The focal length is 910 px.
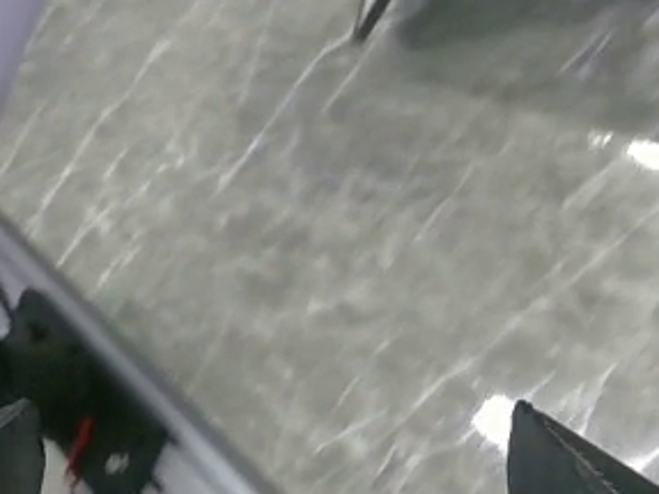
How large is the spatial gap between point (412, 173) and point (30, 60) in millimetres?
425

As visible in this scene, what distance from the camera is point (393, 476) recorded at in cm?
42.6

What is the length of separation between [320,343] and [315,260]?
0.046 m

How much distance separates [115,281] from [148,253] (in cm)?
3.6

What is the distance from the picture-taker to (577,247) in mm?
390

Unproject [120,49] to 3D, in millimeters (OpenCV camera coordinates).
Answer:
(-152, -142, 662)

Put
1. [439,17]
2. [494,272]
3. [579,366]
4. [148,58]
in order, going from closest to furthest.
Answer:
[579,366] < [494,272] < [439,17] < [148,58]

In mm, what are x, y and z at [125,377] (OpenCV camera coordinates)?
(-131, 84, 570)

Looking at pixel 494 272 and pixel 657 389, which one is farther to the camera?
pixel 494 272

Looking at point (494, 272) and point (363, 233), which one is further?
point (363, 233)

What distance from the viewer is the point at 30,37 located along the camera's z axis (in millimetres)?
758

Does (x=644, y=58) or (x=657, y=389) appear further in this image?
(x=644, y=58)

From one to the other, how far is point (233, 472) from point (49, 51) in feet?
1.330

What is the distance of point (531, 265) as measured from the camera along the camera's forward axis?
1.322 feet

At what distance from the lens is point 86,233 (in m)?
0.646

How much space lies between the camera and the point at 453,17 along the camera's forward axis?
0.461 m

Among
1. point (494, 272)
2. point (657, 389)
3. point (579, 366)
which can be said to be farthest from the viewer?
point (494, 272)

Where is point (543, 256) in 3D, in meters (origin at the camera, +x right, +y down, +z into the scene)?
(0.093, 0.004, 0.400)

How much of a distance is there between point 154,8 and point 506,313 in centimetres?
36.7

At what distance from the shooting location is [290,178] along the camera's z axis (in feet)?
1.692

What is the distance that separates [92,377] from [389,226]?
24.4cm

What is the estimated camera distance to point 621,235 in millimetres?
379

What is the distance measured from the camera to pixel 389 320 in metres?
0.448
